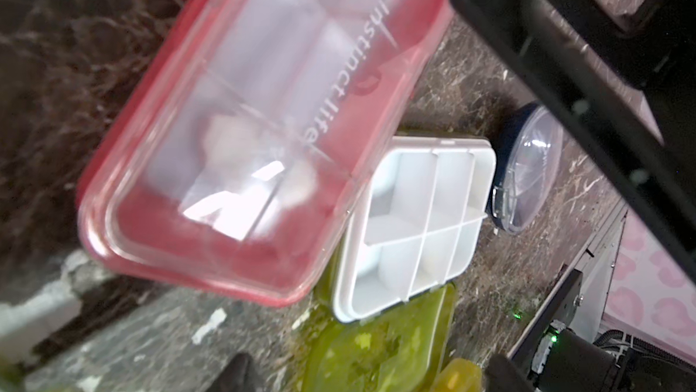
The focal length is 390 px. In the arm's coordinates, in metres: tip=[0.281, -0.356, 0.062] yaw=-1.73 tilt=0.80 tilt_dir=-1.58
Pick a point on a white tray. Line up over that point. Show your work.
White tray: pixel (415, 221)
Going straight down, the gripper lands at: (259, 277)
Gap right in the picture ≈ 0.057 m
Gap up in the picture ≈ 0.002 m
Picture right, in the arm's axes = (cos(yaw), sin(yaw)) = (cos(-1.73), sin(-1.73)) = (-0.159, -0.987)
Picture up, in the arm's axes = (-sin(yaw), cos(yaw)) = (0.987, -0.159)
Move = gap right × picture right + gap up × picture up = 0.057 × (-0.159, -0.987) + 0.002 × (0.987, -0.159) = (-0.007, -0.057) m
Target = tip + move = (0.281, -0.356) + (-0.007, -0.057) = (0.274, -0.413) m
Length of the move = √((-0.007)² + (-0.057)²) = 0.057 m
Lined up before the move (within 0.02 m)? 0.057 ≥ 0.02, so no
